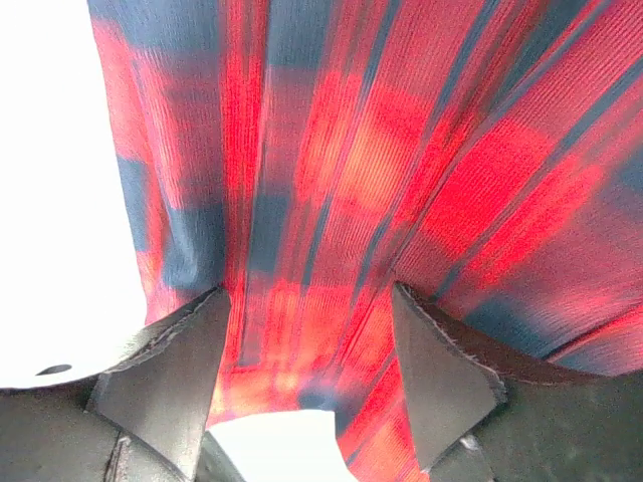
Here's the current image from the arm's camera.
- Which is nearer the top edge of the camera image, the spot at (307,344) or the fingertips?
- The fingertips
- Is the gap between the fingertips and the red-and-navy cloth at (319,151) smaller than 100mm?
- Yes
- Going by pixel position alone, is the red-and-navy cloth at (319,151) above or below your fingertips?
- Above
